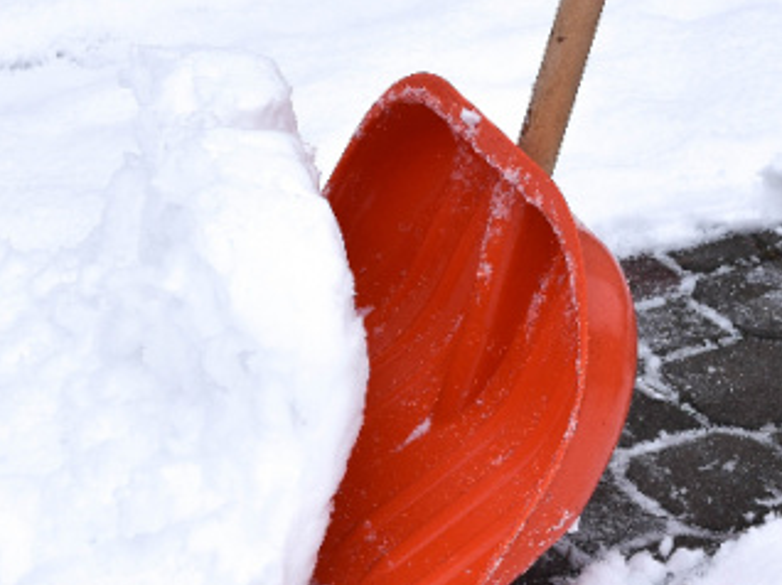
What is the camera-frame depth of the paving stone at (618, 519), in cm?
240.6
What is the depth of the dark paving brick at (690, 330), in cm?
283.2
